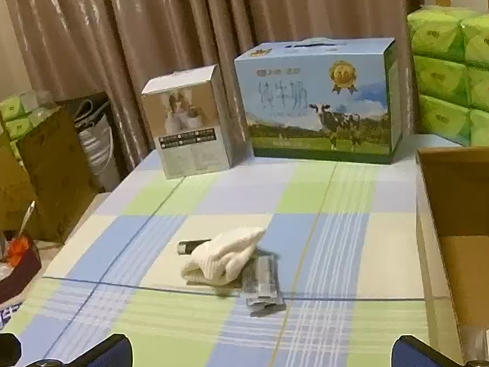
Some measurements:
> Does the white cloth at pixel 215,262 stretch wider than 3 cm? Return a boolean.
True
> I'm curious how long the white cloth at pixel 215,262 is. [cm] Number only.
11.4
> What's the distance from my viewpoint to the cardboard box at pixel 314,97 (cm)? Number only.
69.3
